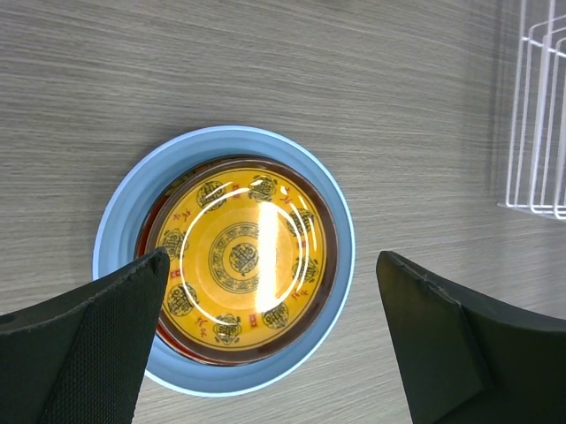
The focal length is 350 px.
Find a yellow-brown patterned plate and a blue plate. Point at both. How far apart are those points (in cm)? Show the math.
Yellow-brown patterned plate: at (246, 233), depth: about 26.4 cm
Blue plate: at (186, 375), depth: about 24.3 cm
Gap across the image: about 10.7 cm
Depth gap = 26.4 - 24.3 = 2.1 cm
Straight-line distance = sqrt(gap across the image^2 + depth gap^2) = sqrt(10.7^2 + 2.1^2) = 10.9 cm
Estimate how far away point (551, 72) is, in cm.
46.6
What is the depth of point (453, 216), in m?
0.394
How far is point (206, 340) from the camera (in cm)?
25.0
